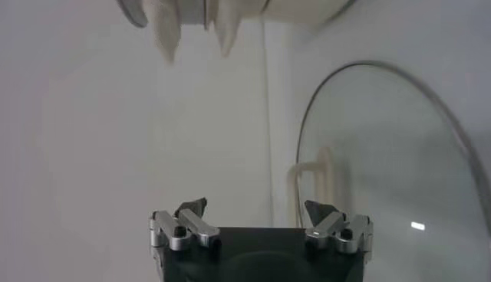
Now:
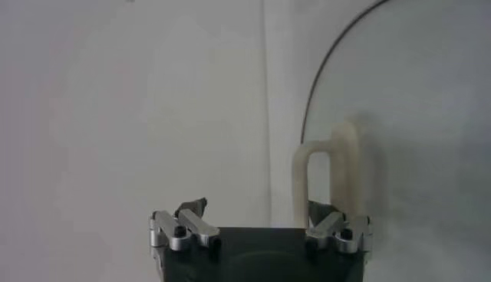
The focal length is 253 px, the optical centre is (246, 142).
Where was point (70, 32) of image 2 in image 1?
[101, 64]
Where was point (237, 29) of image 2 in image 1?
[242, 59]
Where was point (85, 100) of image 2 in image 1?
[112, 122]
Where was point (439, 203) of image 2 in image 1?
[388, 205]
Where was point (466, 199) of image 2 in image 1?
[401, 201]
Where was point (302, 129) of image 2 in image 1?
[298, 147]
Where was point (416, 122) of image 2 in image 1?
[372, 148]
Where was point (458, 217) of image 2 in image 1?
[398, 214]
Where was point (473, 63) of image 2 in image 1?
[400, 114]
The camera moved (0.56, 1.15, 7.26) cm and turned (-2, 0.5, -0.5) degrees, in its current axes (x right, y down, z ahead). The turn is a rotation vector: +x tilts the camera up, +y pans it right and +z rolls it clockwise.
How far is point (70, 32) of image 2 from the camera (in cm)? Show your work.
In image 1: (101, 64)
Lens distortion: small
Without the rotation = (101, 64) rotated by (2, -0.5, 0.5) degrees = (97, 52)
Parallax in x = 97 − 70 = 27 px
Pixels from centre = 97 − 246 = -149 px
Depth = (focal length × move right − pixels from centre × move ahead) ÷ parallax = (253 × 0.56 − (-149) × 7.26) ÷ 27 = (141.68 − (-1081.74)) ÷ 27 = 1223.42 ÷ 27 = 45.3 cm
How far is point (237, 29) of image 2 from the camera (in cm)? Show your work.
In image 1: (242, 59)
Lens distortion: small
Without the rotation = (242, 59) rotated by (2, -0.5, 0.5) degrees = (241, 49)
Parallax in y = 49 − 29 = 20 px
Pixels from centre = 49 − 142 = -93 px
Depth = (focal length × move down − pixels from centre × move ahead) ÷ parallax = (253 × 1.15 − (-93) × 7.26) ÷ 20 = (290.95 − (-675.18)) ÷ 20 = 966.13 ÷ 20 = 48.3 cm
